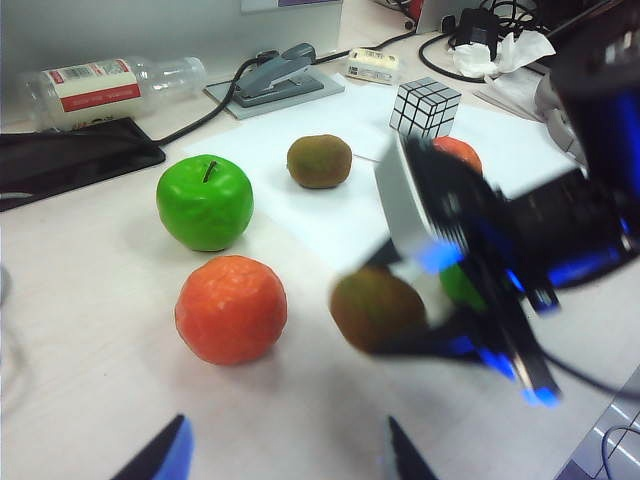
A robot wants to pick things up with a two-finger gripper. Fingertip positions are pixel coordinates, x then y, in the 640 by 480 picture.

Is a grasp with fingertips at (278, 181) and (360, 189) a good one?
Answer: No

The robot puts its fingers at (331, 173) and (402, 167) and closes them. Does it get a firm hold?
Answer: No

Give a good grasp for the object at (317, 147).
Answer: [[281, 173], [354, 161]]

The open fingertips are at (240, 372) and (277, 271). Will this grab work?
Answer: Yes

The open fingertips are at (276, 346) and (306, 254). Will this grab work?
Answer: No

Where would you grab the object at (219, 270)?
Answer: [[175, 293], [291, 326]]

